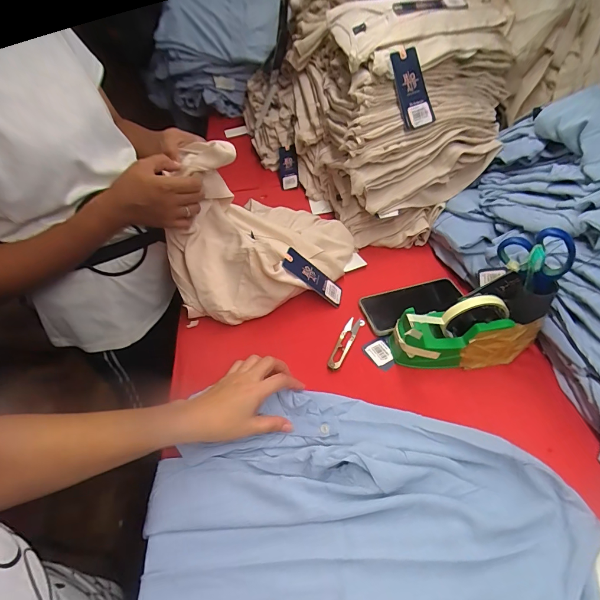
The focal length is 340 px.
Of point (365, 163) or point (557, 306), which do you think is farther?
point (365, 163)

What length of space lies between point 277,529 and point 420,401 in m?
0.243

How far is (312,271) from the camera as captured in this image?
548 millimetres

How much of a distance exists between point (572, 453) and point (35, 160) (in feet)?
2.386

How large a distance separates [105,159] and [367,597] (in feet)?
2.021

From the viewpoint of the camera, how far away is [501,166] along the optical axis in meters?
0.593

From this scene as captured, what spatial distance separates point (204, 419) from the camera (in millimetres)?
370

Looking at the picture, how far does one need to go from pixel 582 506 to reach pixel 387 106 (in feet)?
1.933

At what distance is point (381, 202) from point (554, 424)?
0.402 m

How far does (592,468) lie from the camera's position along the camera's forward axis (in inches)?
15.18

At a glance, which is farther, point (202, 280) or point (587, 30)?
point (587, 30)

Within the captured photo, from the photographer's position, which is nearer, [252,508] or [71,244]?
[252,508]

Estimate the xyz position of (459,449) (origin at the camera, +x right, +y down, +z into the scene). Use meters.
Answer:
(0.178, 0.167, 0.383)

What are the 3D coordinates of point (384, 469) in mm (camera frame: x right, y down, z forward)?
(91, 183, 370)

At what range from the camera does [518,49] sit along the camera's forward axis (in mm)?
612

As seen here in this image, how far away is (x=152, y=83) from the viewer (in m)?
1.021

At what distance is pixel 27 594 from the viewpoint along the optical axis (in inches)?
7.27

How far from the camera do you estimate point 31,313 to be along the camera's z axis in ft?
4.092

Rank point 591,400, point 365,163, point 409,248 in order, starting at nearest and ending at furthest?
point 591,400, point 365,163, point 409,248

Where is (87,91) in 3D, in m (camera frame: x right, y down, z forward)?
(-0.294, -0.288, 0.474)

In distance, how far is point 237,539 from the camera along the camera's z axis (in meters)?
0.351

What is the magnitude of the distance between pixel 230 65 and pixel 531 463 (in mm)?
1097

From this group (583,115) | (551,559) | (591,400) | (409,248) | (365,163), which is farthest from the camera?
(409,248)
